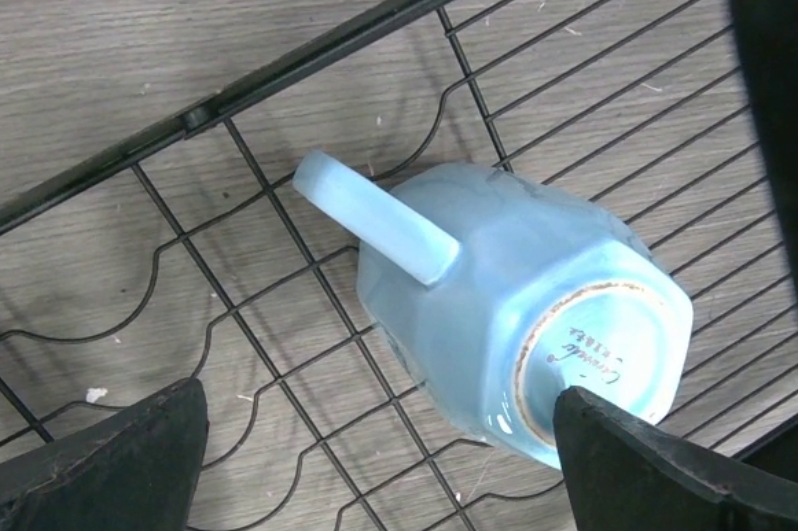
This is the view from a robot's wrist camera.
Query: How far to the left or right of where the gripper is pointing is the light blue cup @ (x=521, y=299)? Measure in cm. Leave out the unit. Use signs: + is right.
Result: 3.5
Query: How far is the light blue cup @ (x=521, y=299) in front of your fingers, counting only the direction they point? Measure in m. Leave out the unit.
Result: 0.017
